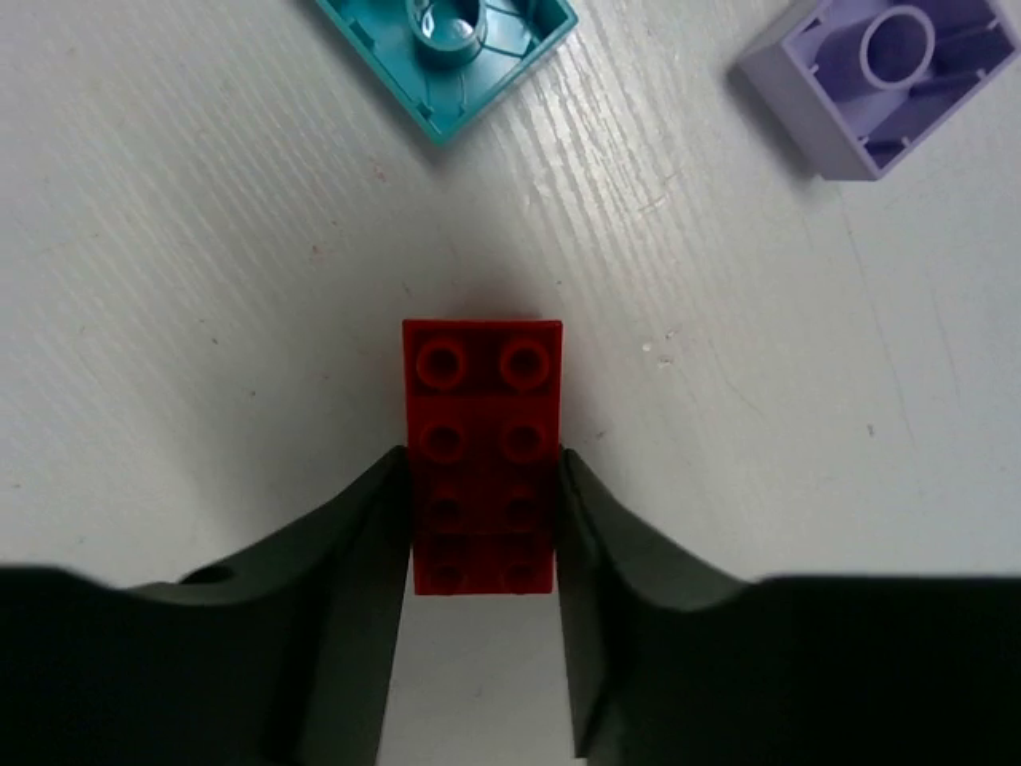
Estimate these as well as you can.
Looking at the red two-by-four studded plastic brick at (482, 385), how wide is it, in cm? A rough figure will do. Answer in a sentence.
Width-wise, the red two-by-four studded plastic brick at (482, 385) comes in at 3 cm.

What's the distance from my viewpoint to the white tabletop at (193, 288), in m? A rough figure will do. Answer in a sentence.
From the lens, the white tabletop at (193, 288) is about 0.13 m away.

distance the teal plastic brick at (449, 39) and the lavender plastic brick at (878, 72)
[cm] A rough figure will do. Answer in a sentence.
distance from the teal plastic brick at (449, 39) to the lavender plastic brick at (878, 72) is roughly 8 cm

